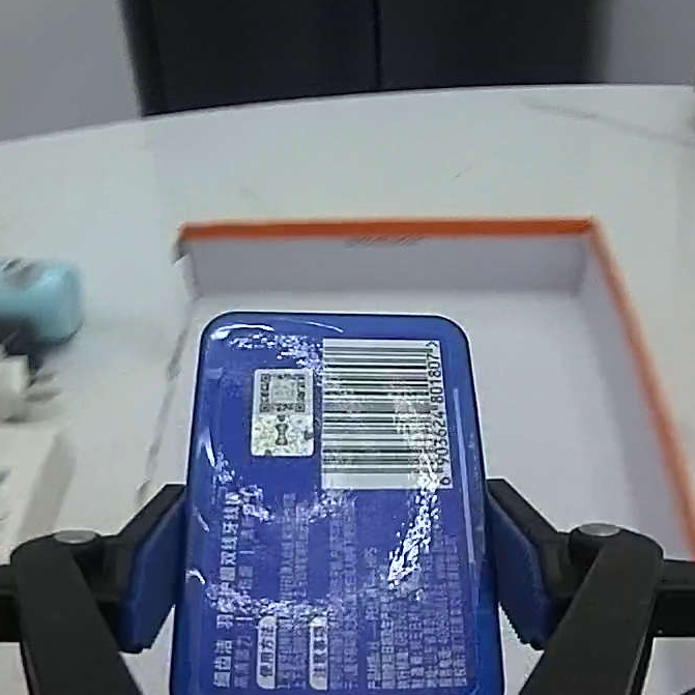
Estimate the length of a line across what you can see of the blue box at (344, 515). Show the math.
Actual size ≈ 4.9 cm
Opposite edges: (187, 513), (484, 518)
Size in the image = √((484 − 187)² + (518 − 513)²) = 297 px
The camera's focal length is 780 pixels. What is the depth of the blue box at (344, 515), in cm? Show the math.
Distance = focal length × actual size ÷ size in the image = 780 × 4.9 ÷ 297 = 12.9 cm
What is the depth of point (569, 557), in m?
0.099
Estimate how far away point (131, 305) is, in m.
0.451
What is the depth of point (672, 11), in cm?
114.8
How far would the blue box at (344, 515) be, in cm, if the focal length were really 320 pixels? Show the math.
Distance = focal length × actual size ÷ size in the image = 320 × 4.9 ÷ 297 = 5.3 cm
